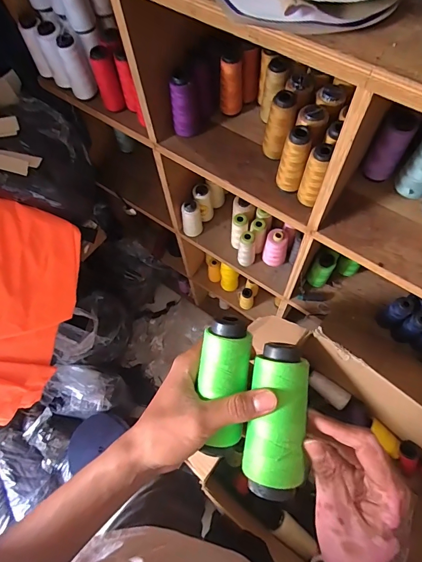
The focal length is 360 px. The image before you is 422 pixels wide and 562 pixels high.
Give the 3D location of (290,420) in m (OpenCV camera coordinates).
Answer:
(0.062, 0.109, 0.285)

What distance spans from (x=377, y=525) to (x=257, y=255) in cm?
69.6

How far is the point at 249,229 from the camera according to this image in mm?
859

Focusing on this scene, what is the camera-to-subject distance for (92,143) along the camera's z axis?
0.964 meters

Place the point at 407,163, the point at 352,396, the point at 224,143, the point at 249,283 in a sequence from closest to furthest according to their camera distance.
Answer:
the point at 407,163
the point at 224,143
the point at 352,396
the point at 249,283

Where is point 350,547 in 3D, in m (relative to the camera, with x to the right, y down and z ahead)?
(0.101, 0.193, 0.263)

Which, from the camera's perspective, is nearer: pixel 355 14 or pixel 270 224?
pixel 355 14

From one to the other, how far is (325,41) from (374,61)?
0.052 meters

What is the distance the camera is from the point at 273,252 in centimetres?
86.2

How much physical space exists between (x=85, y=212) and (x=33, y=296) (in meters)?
0.236

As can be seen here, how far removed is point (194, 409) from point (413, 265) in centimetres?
44.7

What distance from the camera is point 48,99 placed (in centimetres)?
78.5

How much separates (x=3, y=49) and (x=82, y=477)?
2.632 feet

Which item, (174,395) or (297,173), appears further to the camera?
(297,173)

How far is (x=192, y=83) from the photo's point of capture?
0.620 m

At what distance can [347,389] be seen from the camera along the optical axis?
87.0 centimetres

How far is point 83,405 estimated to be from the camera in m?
1.236

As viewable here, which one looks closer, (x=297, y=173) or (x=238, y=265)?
(x=297, y=173)

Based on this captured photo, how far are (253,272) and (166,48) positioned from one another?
516 millimetres

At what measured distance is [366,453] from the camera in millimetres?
275

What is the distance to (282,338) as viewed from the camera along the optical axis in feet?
2.439

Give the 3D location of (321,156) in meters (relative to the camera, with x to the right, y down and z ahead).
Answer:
(0.159, -0.180, 0.524)

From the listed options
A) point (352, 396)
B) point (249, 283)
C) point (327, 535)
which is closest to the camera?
point (327, 535)
